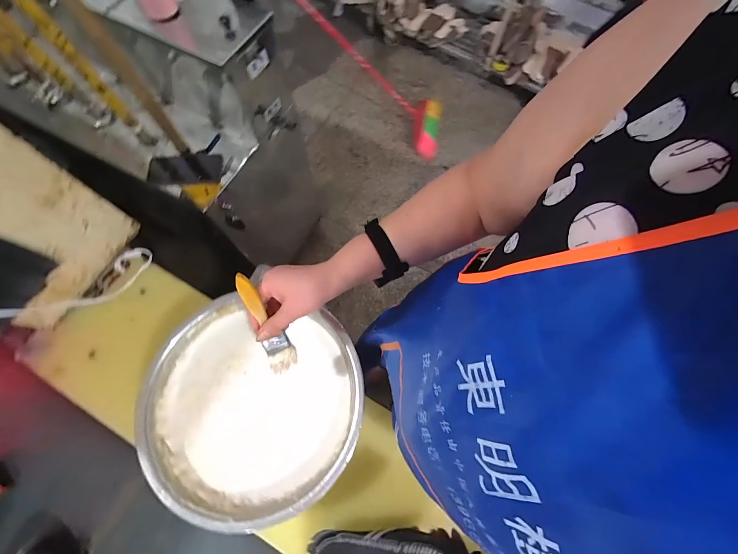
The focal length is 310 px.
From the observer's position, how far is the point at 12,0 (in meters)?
0.54

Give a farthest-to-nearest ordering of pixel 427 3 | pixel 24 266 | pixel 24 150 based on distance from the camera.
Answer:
pixel 427 3, pixel 24 266, pixel 24 150

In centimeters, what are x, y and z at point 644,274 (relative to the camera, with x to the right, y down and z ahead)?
(12.3, -0.1, 14.0)

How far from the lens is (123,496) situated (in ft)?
1.88

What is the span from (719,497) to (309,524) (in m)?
0.54

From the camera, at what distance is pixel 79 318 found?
601mm

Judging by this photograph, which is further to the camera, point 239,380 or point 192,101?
point 192,101

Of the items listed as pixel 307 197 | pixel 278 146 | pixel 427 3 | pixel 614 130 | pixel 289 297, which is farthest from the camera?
pixel 427 3

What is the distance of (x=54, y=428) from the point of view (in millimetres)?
617

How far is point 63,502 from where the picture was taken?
21.87 inches

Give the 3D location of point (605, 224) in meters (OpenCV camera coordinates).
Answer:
(0.117, -0.026, 0.156)

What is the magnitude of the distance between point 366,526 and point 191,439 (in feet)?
1.02

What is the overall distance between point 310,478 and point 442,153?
1.63 meters

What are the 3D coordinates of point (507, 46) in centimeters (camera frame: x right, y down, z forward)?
(72.2, -120.7, 164.0)

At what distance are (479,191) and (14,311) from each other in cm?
72.3

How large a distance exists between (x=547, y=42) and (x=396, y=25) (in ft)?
2.94

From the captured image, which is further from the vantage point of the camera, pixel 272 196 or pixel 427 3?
pixel 427 3

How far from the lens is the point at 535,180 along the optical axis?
23.7 centimetres

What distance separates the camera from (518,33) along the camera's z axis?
161.7 centimetres

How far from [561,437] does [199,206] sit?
33.12 inches

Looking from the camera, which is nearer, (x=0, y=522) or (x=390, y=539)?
(x=390, y=539)

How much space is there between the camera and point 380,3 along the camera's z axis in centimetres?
204.4

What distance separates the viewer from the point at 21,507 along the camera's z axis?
0.54 m
